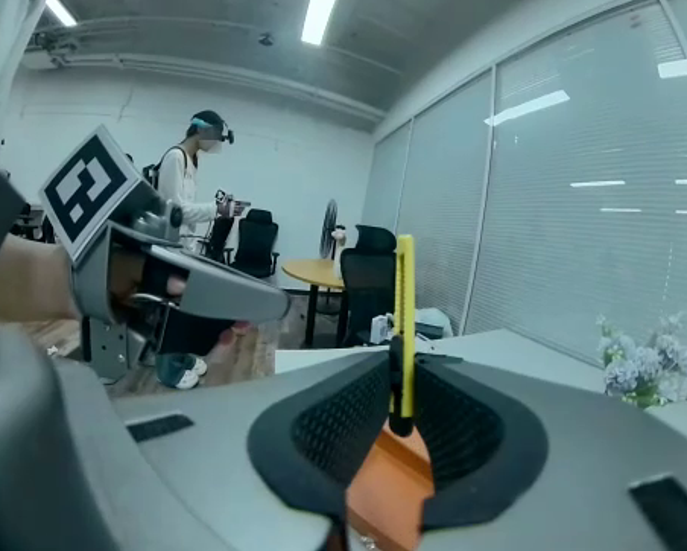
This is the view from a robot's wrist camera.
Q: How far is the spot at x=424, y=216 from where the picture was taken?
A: 169.2cm
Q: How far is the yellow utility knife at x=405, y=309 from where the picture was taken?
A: 11.6cm
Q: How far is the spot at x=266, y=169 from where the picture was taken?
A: 290.0cm
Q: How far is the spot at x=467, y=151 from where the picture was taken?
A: 122.0cm
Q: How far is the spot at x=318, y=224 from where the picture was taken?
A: 315.6cm
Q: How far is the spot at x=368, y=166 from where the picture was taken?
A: 308.2cm
